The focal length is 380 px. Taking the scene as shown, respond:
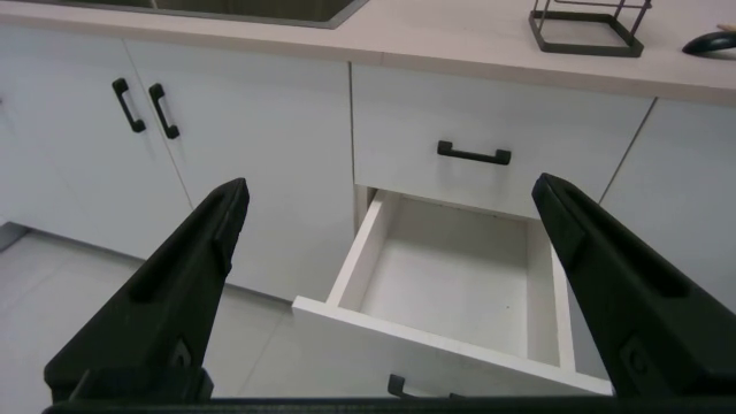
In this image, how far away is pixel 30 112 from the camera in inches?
31.07

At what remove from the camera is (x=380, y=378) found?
20.06 inches

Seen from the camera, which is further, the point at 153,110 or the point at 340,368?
the point at 153,110

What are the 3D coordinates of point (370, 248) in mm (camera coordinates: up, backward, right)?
(-61, -665, 8)

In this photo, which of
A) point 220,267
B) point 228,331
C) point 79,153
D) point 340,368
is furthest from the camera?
point 228,331

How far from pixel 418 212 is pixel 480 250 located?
155mm

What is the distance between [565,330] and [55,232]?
130.9 centimetres

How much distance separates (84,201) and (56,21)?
486 millimetres

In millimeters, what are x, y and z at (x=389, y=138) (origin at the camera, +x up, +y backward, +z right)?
(115, -575, 35)

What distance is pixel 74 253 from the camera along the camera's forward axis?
1.174 metres

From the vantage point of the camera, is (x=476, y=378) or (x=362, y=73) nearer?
(x=476, y=378)

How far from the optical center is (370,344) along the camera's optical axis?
1.531 feet

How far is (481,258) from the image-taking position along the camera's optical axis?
2.474 ft

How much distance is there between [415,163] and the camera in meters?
0.591

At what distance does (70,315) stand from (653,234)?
1.351 meters

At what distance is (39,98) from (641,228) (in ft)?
3.614

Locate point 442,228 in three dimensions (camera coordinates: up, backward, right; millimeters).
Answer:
(-30, -805, 161)

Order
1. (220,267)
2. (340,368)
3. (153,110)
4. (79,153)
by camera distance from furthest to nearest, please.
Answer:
(79,153), (153,110), (340,368), (220,267)

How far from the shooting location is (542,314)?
1.906 feet

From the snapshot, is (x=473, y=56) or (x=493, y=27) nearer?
(x=473, y=56)

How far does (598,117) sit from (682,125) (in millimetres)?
91

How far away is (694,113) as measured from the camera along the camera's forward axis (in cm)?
43.6

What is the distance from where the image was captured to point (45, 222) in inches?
42.40
